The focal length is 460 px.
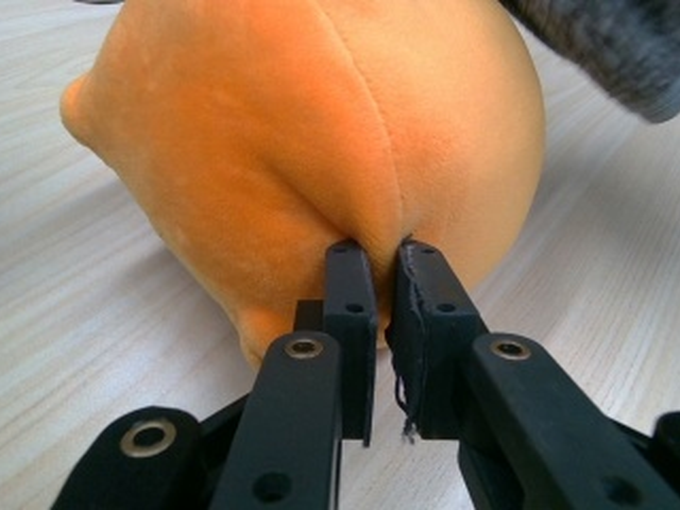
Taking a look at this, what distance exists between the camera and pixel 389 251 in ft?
0.33

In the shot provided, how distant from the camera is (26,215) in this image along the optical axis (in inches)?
6.99

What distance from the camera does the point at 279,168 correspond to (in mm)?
96

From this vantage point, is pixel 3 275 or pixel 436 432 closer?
pixel 436 432

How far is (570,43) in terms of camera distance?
15.7 cm

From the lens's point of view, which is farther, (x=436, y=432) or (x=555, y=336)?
(x=555, y=336)

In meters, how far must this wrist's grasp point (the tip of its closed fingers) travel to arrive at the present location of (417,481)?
0.06

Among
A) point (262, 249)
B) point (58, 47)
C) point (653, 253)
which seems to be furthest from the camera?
point (58, 47)

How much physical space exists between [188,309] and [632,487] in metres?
0.14

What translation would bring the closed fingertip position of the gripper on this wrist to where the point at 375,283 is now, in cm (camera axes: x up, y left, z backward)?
(0.1, 0.2, 0.9)

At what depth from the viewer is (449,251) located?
122mm

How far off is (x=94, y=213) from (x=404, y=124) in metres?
0.14

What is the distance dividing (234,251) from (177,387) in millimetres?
62

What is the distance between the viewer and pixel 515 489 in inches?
2.54

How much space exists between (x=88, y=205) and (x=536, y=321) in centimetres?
18.4

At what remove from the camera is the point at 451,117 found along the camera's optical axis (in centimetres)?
9.7

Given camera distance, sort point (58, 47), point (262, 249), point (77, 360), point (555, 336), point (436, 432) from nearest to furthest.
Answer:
1. point (436, 432)
2. point (262, 249)
3. point (77, 360)
4. point (555, 336)
5. point (58, 47)

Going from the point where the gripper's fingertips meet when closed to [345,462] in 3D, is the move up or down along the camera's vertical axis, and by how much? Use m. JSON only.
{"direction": "down", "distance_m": 0.053}

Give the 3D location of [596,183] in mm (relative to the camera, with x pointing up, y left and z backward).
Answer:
(38, -137, -245)

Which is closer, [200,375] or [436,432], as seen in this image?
[436,432]

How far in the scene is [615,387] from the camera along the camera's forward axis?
0.16 metres

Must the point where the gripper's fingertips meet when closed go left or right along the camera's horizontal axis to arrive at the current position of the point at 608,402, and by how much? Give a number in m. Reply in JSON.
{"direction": "right", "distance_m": 0.084}

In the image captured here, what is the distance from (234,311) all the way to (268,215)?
32mm

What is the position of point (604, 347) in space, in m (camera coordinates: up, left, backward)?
(-0.035, -0.101, -0.175)

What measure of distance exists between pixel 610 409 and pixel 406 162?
0.12m

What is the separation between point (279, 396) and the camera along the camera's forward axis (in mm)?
61

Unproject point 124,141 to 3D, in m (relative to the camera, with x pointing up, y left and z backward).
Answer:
(0.028, 0.054, -0.115)
